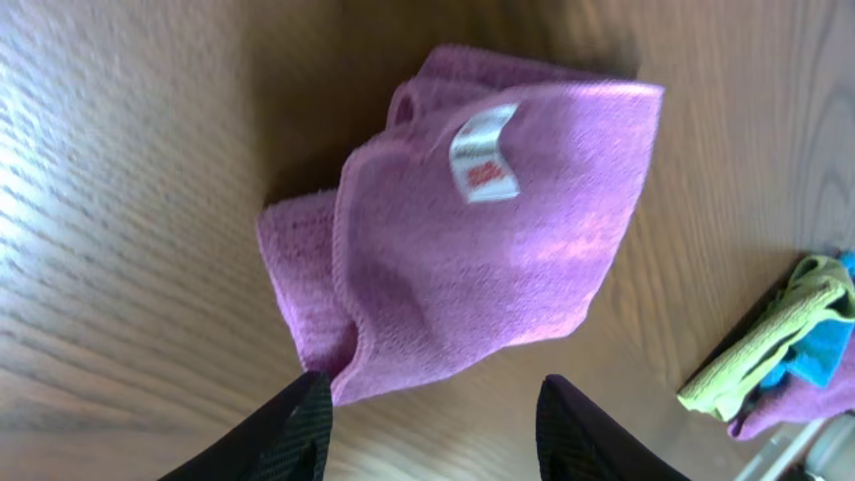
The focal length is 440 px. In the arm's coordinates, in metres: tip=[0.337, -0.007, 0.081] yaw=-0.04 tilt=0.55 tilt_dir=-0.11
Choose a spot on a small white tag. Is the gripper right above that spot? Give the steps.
Small white tag: at (485, 179)
Going straight down, the gripper lands at: (342, 283)
Offset right in the image ≈ 0.053 m
Offset up in the image ≈ 0.023 m
Image right, in the arm's axes = (cos(yaw), sin(yaw)) = (cos(-0.04), sin(-0.04)) = (0.999, -0.040)
Image up, in the arm's axes = (-sin(yaw), cos(yaw)) = (0.040, 0.999)
Move = offset right × image right + offset up × image up = 0.053 × (0.999, -0.040) + 0.023 × (0.040, 0.999) = (0.054, 0.021) m
Target = tip + move = (0.337, -0.007) + (0.054, 0.021) = (0.391, 0.014) m
Distance to move = √(0.054² + 0.021²) = 0.058 m
Lined up (within 0.02 m)? 0.058 ≥ 0.02, so no
